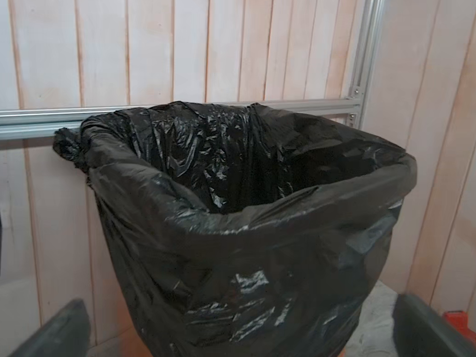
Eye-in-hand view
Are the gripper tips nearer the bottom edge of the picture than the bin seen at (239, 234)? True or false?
True

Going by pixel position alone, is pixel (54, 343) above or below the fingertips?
Below

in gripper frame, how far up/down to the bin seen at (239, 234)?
4.6cm down

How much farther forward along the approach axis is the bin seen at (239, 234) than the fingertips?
8.3cm

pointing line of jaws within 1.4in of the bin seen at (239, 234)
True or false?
False

